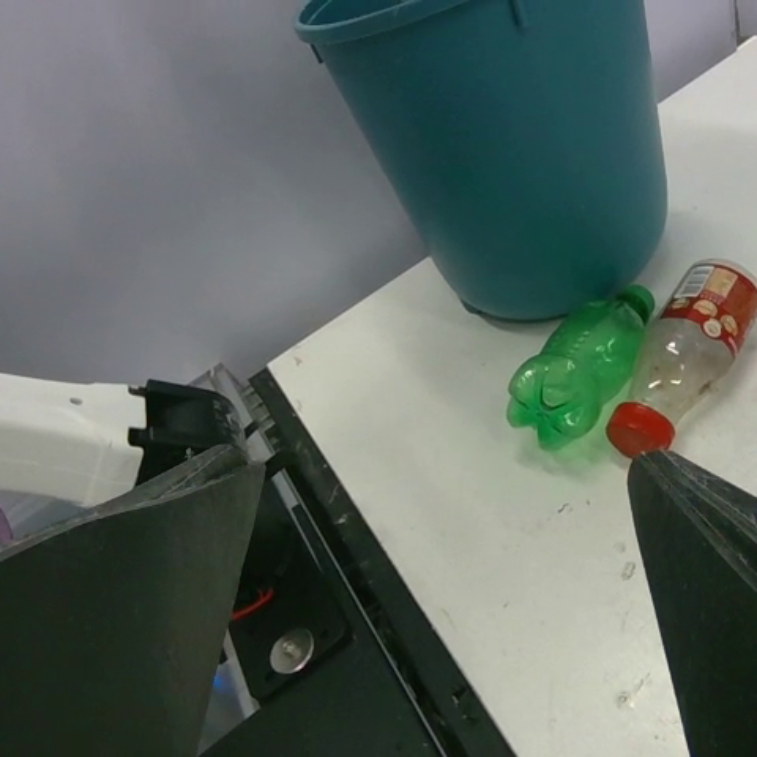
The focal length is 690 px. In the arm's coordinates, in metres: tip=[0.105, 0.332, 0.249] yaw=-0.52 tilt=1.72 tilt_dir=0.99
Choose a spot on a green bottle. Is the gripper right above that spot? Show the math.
Green bottle: pixel (570, 379)
Where the gripper would land: below the picture
Error right in the picture ≈ 0.009 m
Error up in the picture ≈ 0.226 m
Picture right, in the arm's axes = (cos(yaw), sin(yaw)) = (cos(-0.52), sin(-0.52)) = (0.868, -0.497)
Picture up, in the arm's axes = (-sin(yaw), cos(yaw)) = (0.497, 0.868)
Move = error right * picture right + error up * picture up = 0.009 * (0.868, -0.497) + 0.226 * (0.497, 0.868) = (0.120, 0.192) m
New position = tip + move = (0.105, 0.332) + (0.120, 0.192) = (0.225, 0.524) m
Distance to move = sqrt(0.120^2 + 0.192^2) = 0.226 m
Lined up (within 0.02 m)? 0.226 >= 0.02, so no
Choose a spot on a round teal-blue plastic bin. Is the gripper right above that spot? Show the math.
Round teal-blue plastic bin: pixel (495, 87)
Where the gripper would land: below the picture
Error right in the picture ≈ 0.019 m
Error up in the picture ≈ 0.314 m
Picture right, in the arm's axes = (cos(yaw), sin(yaw)) = (cos(-0.52), sin(-0.52)) = (0.868, -0.497)
Picture up, in the arm's axes = (-sin(yaw), cos(yaw)) = (0.497, 0.868)
Move = error right * picture right + error up * picture up = 0.019 * (0.868, -0.497) + 0.314 * (0.497, 0.868) = (0.173, 0.263) m
New position = tip + move = (0.105, 0.332) + (0.173, 0.263) = (0.278, 0.595) m
Distance to move = sqrt(0.173^2 + 0.263^2) = 0.315 m
Lined up (within 0.02 m)? 0.315 >= 0.02, so no
